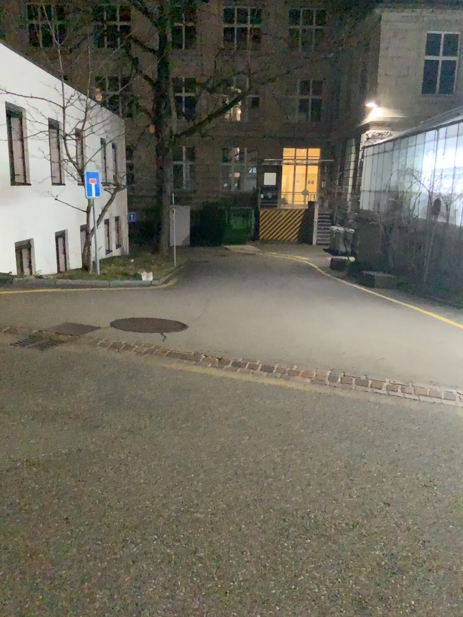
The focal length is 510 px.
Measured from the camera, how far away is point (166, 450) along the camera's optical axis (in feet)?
11.0

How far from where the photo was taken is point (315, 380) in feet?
15.4

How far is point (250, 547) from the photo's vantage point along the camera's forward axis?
8.11 ft

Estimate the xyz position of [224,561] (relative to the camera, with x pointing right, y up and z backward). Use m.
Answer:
(-0.03, -1.20, -2.37)

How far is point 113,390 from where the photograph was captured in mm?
4262

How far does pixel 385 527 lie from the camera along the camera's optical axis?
8.77 ft

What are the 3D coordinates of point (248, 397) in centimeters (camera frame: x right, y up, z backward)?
(15, -80, -430)

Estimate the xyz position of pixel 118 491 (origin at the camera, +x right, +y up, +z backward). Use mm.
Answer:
(-623, -1054, -2846)

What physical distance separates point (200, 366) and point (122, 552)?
102 inches

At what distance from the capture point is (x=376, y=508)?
2834 mm

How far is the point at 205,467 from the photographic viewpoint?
125 inches

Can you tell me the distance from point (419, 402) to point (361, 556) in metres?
2.15

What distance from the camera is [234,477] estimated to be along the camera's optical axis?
3.08m

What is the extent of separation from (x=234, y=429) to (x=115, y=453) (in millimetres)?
884

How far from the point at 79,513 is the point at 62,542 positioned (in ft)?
0.74

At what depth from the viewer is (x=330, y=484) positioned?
3.05m

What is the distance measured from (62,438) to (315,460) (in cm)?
167
